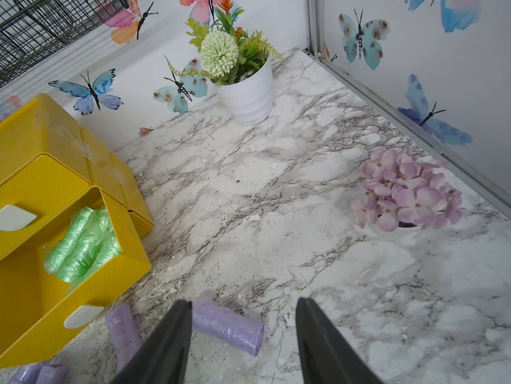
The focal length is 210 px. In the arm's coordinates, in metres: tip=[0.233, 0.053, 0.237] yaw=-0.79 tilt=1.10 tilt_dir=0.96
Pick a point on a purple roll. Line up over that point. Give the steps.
Purple roll: pixel (237, 330)
Going straight down, the gripper lands at: (297, 338)
Error right in the picture ≈ -0.069 m
Error up in the picture ≈ 0.007 m
Picture right, in the arm's axes = (cos(yaw), sin(yaw)) = (cos(-0.79), sin(-0.79)) = (0.704, -0.710)
Picture up, in the arm's axes = (-sin(yaw), cos(yaw)) = (0.710, 0.704)
Move = error right * picture right + error up * picture up = -0.069 * (0.704, -0.710) + 0.007 * (0.710, 0.704) = (-0.044, 0.054) m
New position = tip + move = (0.233, 0.053) + (-0.044, 0.054) = (0.189, 0.107) m
Length of the move = sqrt((-0.044)^2 + 0.054^2) = 0.070 m
Lined up already (within 0.02 m)? 0.070 >= 0.02, so no
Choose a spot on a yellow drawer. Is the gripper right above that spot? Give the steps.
Yellow drawer: pixel (35, 307)
Going straight down, the gripper lands at: (297, 338)
Error right in the picture ≈ -0.368 m
Error up in the picture ≈ 0.034 m
Picture right, in the arm's axes = (cos(yaw), sin(yaw)) = (cos(-0.79), sin(-0.79)) = (0.704, -0.710)
Picture up, in the arm's axes = (-sin(yaw), cos(yaw)) = (0.710, 0.704)
Move = error right * picture right + error up * picture up = -0.368 * (0.704, -0.710) + 0.034 * (0.710, 0.704) = (-0.235, 0.285) m
New position = tip + move = (0.233, 0.053) + (-0.235, 0.285) = (-0.002, 0.338) m
Length of the move = sqrt((-0.235)^2 + 0.285^2) = 0.369 m
Lined up (within 0.02 m)? 0.369 >= 0.02, so no
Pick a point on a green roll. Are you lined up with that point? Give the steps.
Green roll: pixel (64, 245)
Going straight down, the gripper lands at: (297, 338)
Error right in the picture ≈ -0.323 m
Error up in the picture ≈ 0.109 m
Picture right, in the arm's axes = (cos(yaw), sin(yaw)) = (cos(-0.79), sin(-0.79)) = (0.704, -0.710)
Picture up, in the arm's axes = (-sin(yaw), cos(yaw)) = (0.710, 0.704)
Move = error right * picture right + error up * picture up = -0.323 * (0.704, -0.710) + 0.109 * (0.710, 0.704) = (-0.150, 0.306) m
New position = tip + move = (0.233, 0.053) + (-0.150, 0.306) = (0.083, 0.359) m
Length of the move = sqrt((-0.150)^2 + 0.306^2) = 0.341 m
Lined up (within 0.02 m)? 0.341 >= 0.02, so no
